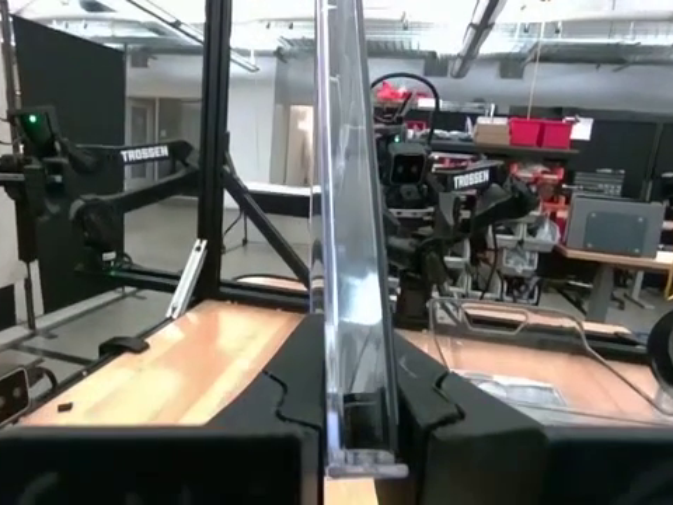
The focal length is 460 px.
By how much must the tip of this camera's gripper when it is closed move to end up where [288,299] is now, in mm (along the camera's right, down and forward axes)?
(-87, 63, 677)

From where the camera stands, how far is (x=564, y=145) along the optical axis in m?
2.08

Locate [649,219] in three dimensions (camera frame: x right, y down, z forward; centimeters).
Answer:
(133.1, -14.0, 205.7)

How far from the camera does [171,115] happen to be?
14.309 feet

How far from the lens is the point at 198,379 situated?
0.52 meters

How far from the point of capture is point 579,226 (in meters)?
2.12

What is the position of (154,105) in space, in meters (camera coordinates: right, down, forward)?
(-1.805, -1.452, 4.352)

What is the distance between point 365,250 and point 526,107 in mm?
4669

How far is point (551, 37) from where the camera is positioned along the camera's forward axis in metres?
3.98

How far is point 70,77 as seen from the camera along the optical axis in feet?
9.10

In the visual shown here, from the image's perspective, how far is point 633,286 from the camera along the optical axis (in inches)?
139.42

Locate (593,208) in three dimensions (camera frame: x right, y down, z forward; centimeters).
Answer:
(112.2, -19.3, 209.5)

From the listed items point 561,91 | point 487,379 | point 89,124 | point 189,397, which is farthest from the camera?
point 561,91

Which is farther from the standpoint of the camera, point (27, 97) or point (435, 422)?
point (27, 97)

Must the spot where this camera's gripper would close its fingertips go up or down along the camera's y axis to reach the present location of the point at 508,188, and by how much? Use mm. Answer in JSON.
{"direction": "up", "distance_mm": 130}

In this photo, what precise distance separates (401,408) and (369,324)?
0.047 feet

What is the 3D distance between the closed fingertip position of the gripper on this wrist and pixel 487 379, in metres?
0.53

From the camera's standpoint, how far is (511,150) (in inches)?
82.84

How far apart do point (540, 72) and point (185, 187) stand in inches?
163.66

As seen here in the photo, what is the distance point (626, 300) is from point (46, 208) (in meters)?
3.87

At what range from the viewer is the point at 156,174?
36.56 inches

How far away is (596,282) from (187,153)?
2118 millimetres

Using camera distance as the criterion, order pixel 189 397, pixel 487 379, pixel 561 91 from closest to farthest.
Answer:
pixel 189 397
pixel 487 379
pixel 561 91

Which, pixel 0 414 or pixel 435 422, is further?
pixel 0 414

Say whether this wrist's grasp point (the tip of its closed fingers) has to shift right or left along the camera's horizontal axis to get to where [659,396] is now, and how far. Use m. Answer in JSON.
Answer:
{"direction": "right", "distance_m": 0.365}

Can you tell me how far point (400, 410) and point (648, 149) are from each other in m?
4.42

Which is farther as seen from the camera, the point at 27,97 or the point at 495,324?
the point at 27,97
